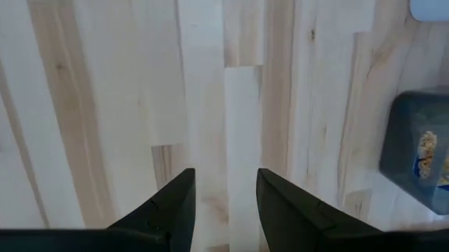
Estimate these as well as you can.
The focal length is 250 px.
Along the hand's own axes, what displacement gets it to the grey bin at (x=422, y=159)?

0.250 meters right, then 0.074 meters down, then 0.172 meters forward

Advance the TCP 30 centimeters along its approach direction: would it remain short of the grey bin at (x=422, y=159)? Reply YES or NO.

NO

